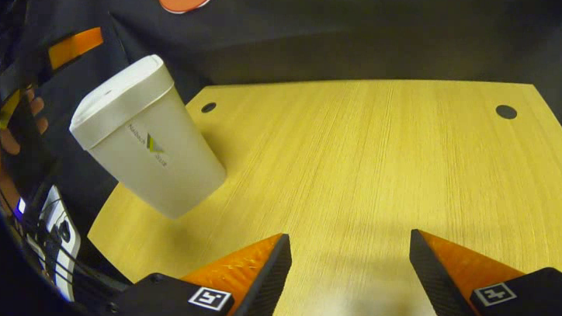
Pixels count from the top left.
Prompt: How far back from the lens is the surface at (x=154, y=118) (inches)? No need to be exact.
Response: 14 inches

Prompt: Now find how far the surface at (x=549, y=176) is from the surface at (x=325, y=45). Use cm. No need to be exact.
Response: 60 centimetres

